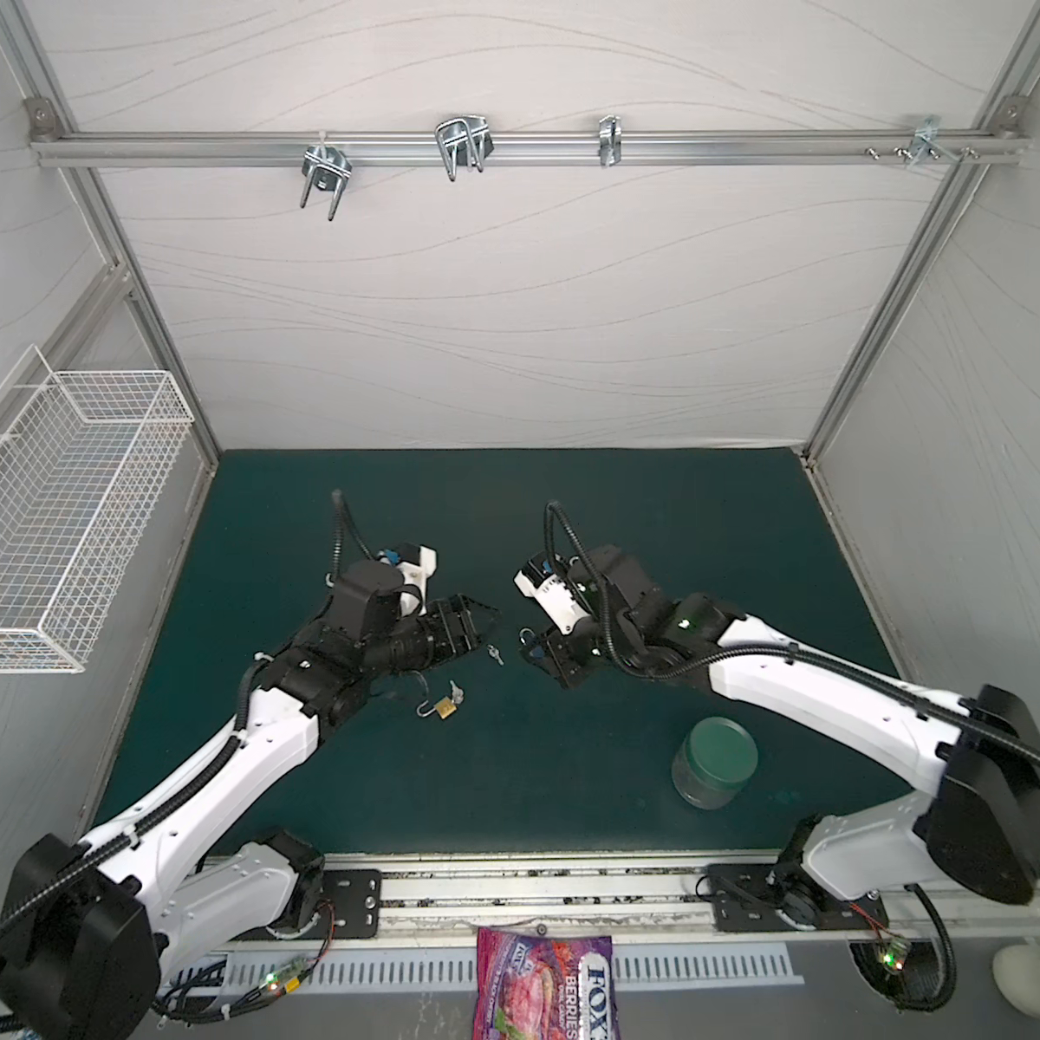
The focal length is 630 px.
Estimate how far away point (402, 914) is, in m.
0.752
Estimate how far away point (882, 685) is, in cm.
48.8
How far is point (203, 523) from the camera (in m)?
1.142
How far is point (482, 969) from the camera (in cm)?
70.4
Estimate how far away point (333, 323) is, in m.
1.052
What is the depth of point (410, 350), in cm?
109.9
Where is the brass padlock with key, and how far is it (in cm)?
(445, 707), 90.4 cm
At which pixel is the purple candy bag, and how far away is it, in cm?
(512, 968), 69.1 cm
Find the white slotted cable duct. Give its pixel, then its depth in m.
(326, 970), 0.714 m
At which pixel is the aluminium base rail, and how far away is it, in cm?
(619, 900), 76.8 cm
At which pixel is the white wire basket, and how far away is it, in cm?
(15, 562), 69.1 cm
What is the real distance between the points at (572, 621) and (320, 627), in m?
0.280
